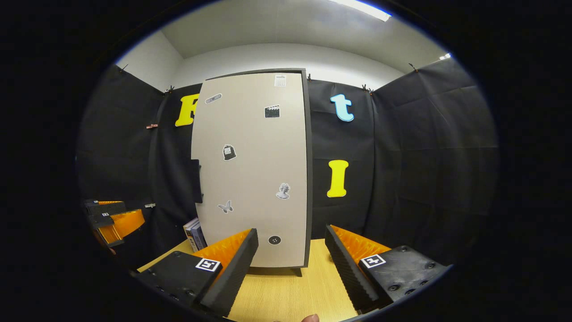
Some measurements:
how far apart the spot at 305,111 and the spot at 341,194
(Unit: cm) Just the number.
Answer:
88.0
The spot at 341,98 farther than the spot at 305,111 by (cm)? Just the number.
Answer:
67.1
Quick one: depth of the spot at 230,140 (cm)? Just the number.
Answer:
39.6
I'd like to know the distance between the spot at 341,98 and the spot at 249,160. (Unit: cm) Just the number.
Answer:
112.2
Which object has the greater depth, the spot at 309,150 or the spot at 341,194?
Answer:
spot at 341,194
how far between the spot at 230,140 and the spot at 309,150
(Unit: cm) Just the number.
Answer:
23.6
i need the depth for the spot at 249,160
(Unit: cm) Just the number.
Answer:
40.1
